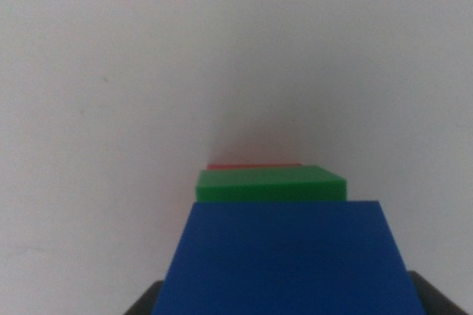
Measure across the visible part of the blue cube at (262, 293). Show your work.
Real span ≈ 5.6 cm
Edge pixels: (160, 293), (415, 293)
Apparent span = 415 - 160 = 255 px
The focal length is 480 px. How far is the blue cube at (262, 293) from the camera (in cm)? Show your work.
Depth = focal length · real span / apparent span = 480 · 5.6 / 255 = 10.5 cm
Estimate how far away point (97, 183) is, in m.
0.25
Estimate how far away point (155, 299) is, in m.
0.11
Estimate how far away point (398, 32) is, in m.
0.27
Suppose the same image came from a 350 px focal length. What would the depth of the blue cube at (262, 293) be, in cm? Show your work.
Depth = focal length · real span / apparent span = 350 · 5.6 / 255 = 7.7 cm
